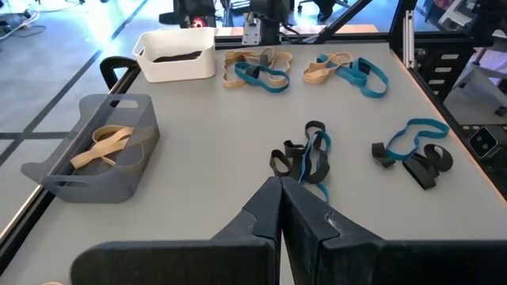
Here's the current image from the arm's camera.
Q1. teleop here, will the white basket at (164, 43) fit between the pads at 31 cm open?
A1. yes

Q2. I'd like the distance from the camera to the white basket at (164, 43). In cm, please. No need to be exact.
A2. 72 cm

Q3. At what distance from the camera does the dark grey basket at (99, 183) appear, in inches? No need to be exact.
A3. 14 in

